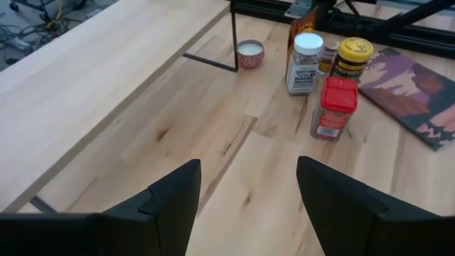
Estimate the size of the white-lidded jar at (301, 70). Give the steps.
Actual size ≈ 10.6 cm
Opposite edges: (297, 94), (310, 32)
Size in pixels = √((310 - 297)² + (94 - 32)²) = 63 px
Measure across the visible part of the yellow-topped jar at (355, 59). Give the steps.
Actual size ≈ 4.3 cm
Opposite edges: (337, 54), (366, 63)
Size in pixels = √((366 - 337)² + (63 - 54)²) = 30 px
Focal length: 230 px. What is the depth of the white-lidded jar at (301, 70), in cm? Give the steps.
Distance = focal length · actual size / size in pixels = 230 · 10.6 / 63 = 38.7 cm
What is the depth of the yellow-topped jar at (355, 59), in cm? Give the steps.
Distance = focal length · actual size / size in pixels = 230 · 4.3 / 30 = 33.0 cm
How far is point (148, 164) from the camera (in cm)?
37.3
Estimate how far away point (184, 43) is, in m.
0.314
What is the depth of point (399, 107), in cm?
39.8
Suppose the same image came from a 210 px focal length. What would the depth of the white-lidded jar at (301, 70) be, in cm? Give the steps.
Distance = focal length · actual size / size in pixels = 210 · 10.6 / 63 = 35.3 cm
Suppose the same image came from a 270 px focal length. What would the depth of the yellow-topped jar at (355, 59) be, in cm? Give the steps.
Distance = focal length · actual size / size in pixels = 270 · 4.3 / 30 = 38.7 cm
